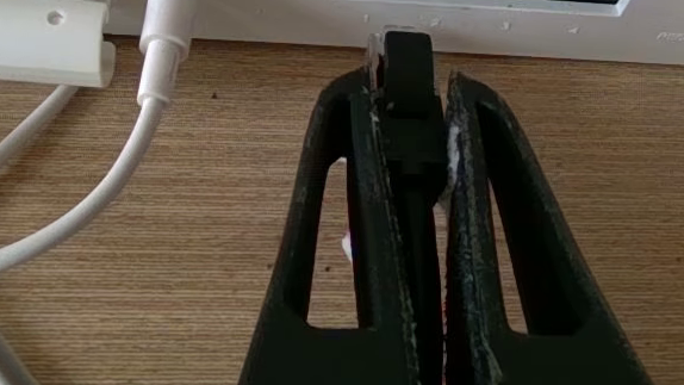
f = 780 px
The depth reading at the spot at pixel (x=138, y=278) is 0.128 m.
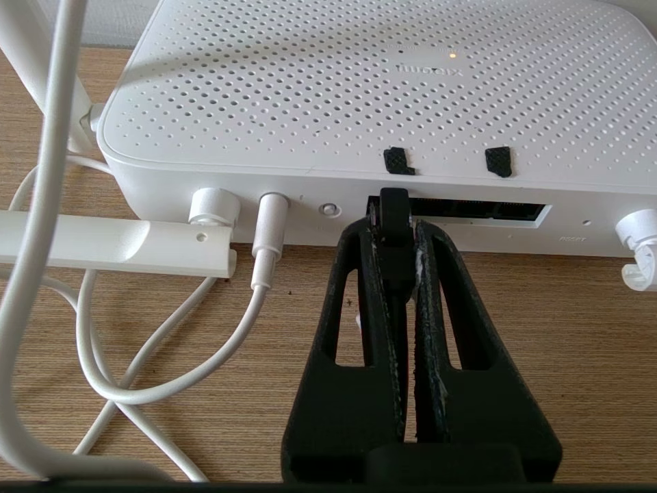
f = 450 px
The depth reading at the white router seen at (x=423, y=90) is 0.145 m.
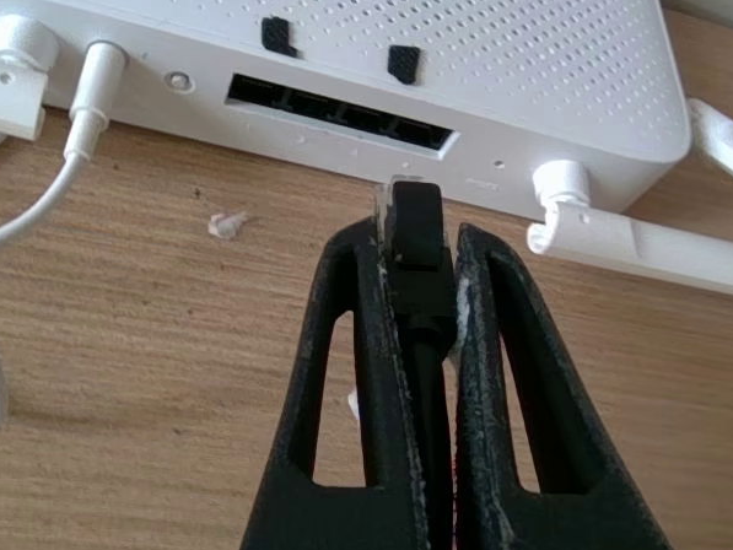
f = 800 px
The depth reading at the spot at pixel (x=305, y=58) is 0.176 m.
